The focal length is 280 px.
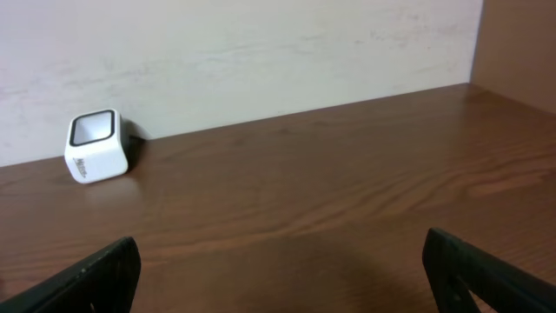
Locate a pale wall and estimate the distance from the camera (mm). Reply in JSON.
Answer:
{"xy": [260, 52], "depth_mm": 530}

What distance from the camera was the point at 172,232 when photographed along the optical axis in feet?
1.147

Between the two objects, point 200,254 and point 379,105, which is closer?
point 200,254

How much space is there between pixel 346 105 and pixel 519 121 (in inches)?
11.68

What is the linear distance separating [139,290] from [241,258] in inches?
4.19

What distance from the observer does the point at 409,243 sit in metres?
0.291

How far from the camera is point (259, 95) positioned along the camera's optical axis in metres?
0.570

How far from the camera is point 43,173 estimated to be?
0.524m

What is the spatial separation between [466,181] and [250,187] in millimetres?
285

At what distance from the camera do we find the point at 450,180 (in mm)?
364

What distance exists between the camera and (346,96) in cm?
59.6

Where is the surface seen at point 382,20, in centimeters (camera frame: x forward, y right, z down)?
(53.1, 20.3, -25.6)

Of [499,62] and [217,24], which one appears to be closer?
[217,24]

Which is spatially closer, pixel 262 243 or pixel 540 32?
pixel 262 243

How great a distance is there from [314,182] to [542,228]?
249 millimetres

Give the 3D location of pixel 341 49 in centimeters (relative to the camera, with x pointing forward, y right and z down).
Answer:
(54.8, 12.9, -20.5)

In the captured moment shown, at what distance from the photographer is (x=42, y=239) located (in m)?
0.368

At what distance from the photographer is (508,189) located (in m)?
0.336
